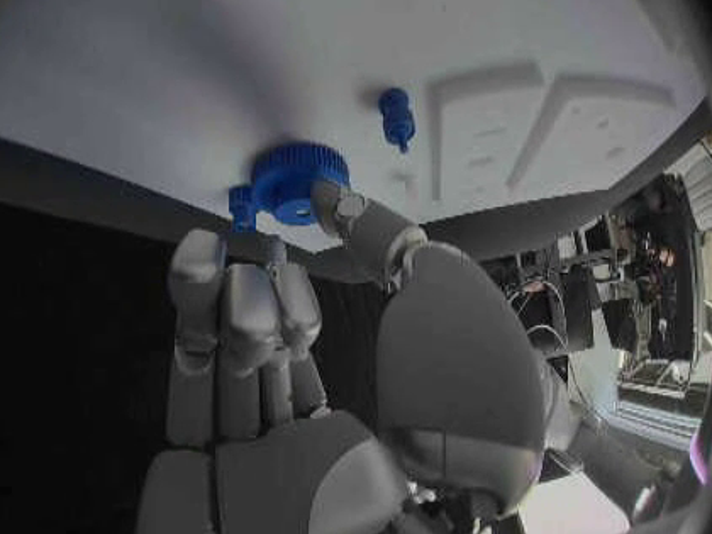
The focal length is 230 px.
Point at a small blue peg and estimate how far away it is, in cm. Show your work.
Position in the image: (395, 117)
Edges: (391, 89), (404, 154)
Size in pixels = sqrt((404 - 391)**2 + (154 - 89)**2) = 66 px
Real size ~ 2.4 cm
Distance from the camera = focal length * real size / size in pixels = 230 * 2.4 / 66 = 8.4 cm
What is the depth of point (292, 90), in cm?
7.9
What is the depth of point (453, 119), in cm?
8.8
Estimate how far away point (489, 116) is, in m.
0.083
